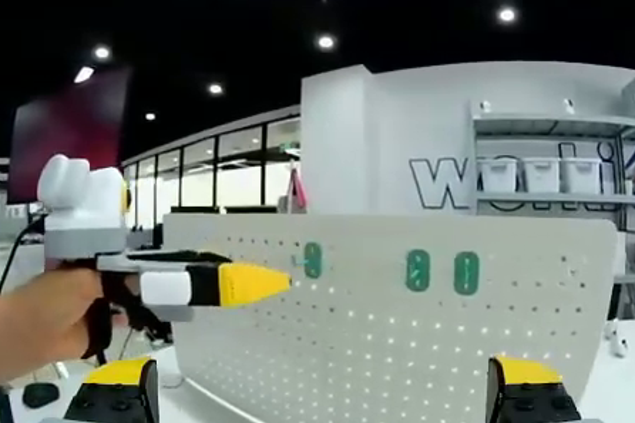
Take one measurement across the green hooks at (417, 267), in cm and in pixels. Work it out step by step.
Physical size ≈ 4.4 cm
Opposite edges: (417, 249), (417, 291)
Size in the image = 291 − 249 = 42 px
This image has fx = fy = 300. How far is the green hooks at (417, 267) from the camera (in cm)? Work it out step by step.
Distance = focal length × physical size ÷ size in the image = 300 × 4.4 ÷ 42 = 31.4 cm
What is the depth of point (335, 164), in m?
2.782
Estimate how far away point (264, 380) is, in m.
0.427
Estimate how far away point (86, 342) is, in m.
0.158
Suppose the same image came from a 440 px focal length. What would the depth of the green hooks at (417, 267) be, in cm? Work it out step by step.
Distance = focal length × physical size ÷ size in the image = 440 × 4.4 ÷ 42 = 46.1 cm
